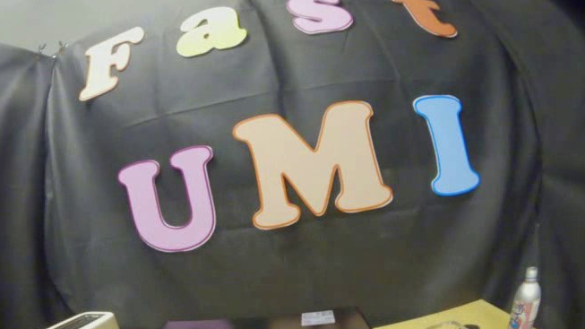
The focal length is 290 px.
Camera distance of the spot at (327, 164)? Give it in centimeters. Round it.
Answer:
Roughly 71cm from the viewpoint.
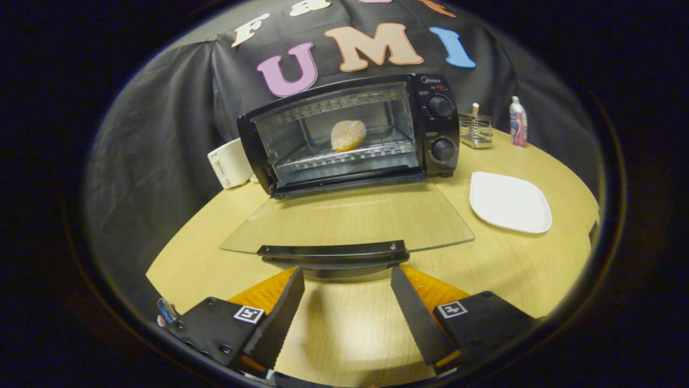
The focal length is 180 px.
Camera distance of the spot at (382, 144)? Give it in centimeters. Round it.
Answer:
Roughly 28cm from the viewpoint.
